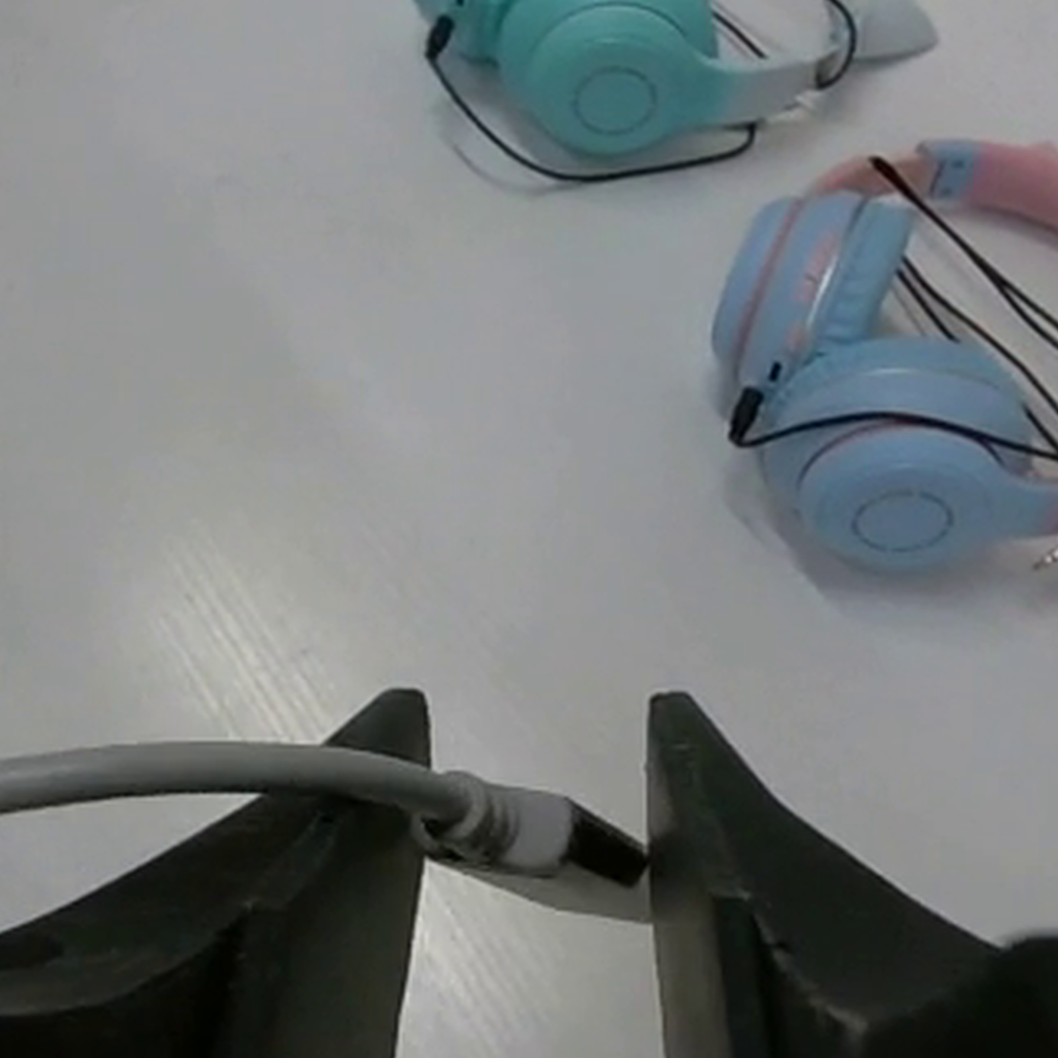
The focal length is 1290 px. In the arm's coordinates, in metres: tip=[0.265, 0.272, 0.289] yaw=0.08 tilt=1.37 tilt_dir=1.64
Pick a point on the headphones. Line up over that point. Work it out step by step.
Headphones: at (899, 445)
Where the gripper would land: (516, 1043)
Gap right in the image ~ 0.116 m
Gap up in the image ~ 0.172 m
Image right, in the arm's axes = (cos(yaw), sin(yaw)) = (cos(0.08), sin(0.08)) = (0.997, 0.080)
Image up, in the arm's axes = (-sin(yaw), cos(yaw)) = (-0.080, 0.997)
Move = gap right * image right + gap up * image up = 0.116 * (0.997, 0.080) + 0.172 * (-0.080, 0.997) = (0.102, 0.181) m
Target = tip + move = (0.265, 0.272) + (0.102, 0.181) = (0.367, 0.453) m
Distance to move = sqrt(0.102**2 + 0.181**2) = 0.208 m
Lined up before moving (within 0.02 m)? 0.208 >= 0.02, so no
